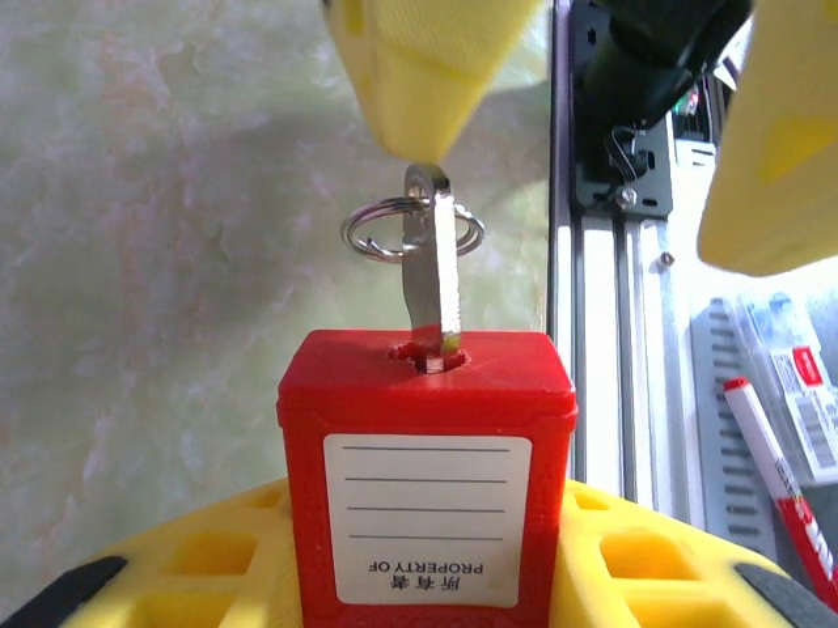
<question>Could you tell me the width of the white label seen at (426, 509) (mm)?</question>
<answer>about 26 mm</answer>
